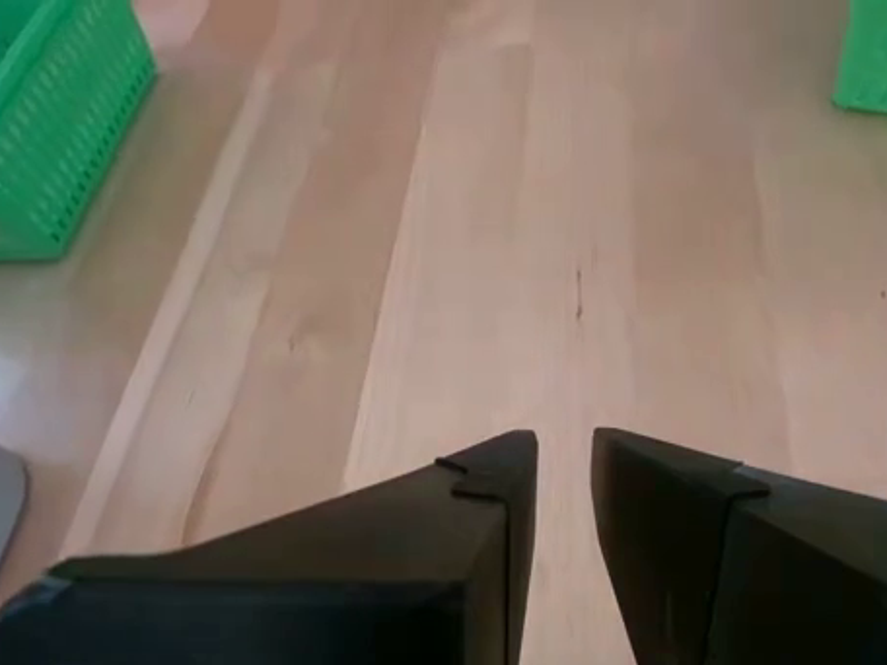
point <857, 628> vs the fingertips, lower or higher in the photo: Lower.
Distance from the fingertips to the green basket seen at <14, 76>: 26.9 cm.
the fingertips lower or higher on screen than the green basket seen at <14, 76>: Lower.
